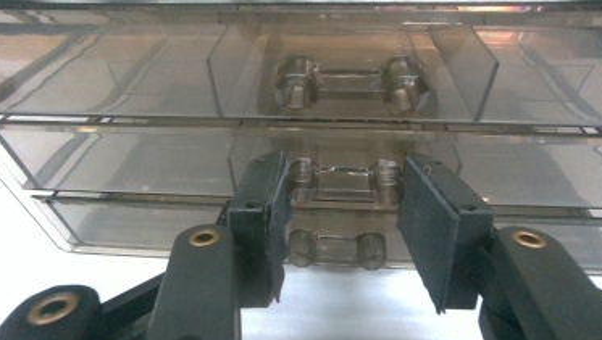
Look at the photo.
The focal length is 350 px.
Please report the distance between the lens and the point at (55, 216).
12.2 centimeters, roughly.
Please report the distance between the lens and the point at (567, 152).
8.0 centimeters, roughly.
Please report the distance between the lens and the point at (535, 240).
6.5 centimeters, roughly.
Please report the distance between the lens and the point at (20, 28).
7.1 centimeters, roughly.
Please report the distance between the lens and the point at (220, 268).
5.9 centimeters, roughly.
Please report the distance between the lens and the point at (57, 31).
7.1 centimeters, roughly.
